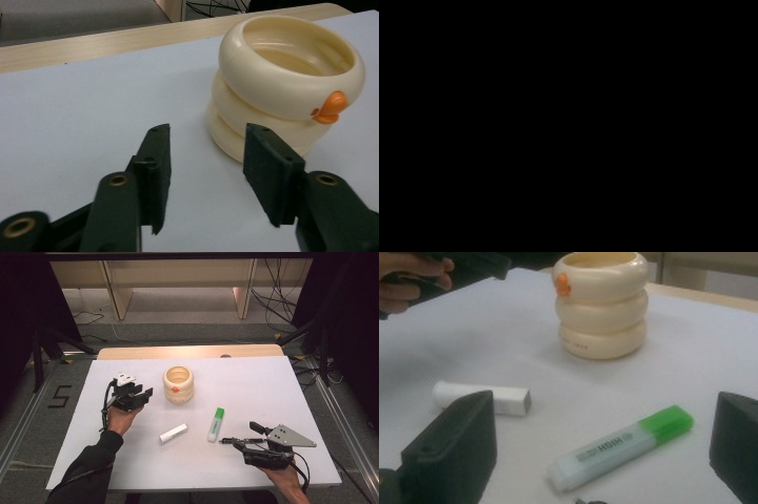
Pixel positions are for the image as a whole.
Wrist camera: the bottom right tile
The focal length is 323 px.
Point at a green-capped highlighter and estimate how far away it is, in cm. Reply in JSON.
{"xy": [619, 447], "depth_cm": 23.4}
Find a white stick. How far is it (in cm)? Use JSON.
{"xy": [511, 400], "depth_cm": 28.6}
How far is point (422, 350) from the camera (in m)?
0.413
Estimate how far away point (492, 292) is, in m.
0.568
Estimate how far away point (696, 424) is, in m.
0.265
